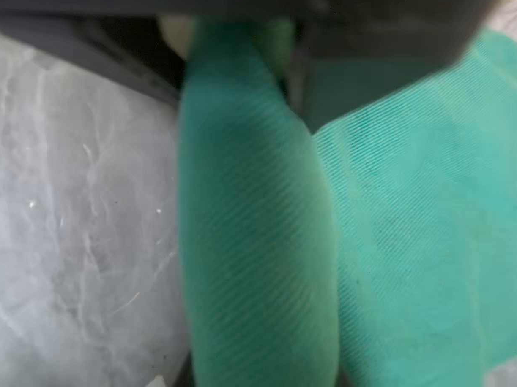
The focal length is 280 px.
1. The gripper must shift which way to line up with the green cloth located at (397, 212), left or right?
right
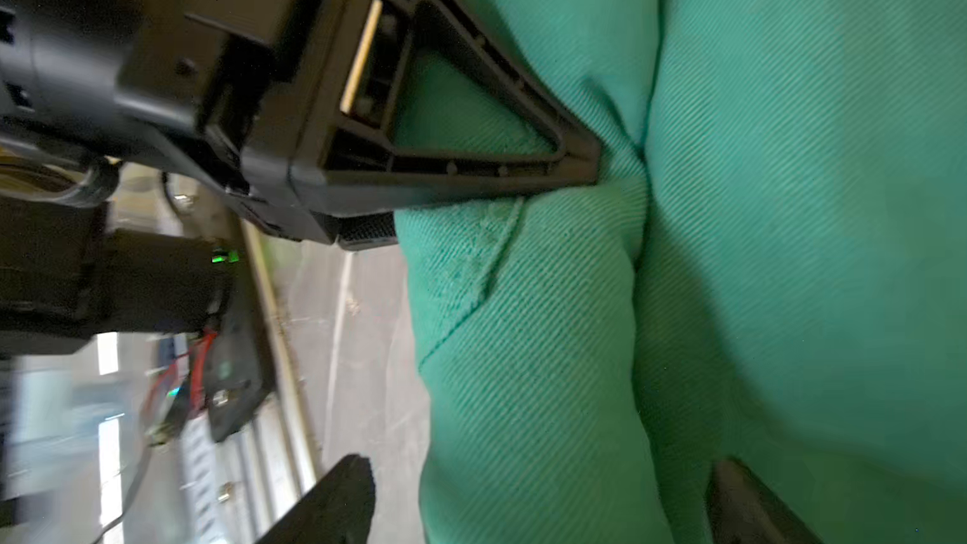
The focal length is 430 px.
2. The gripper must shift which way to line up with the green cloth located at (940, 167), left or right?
right
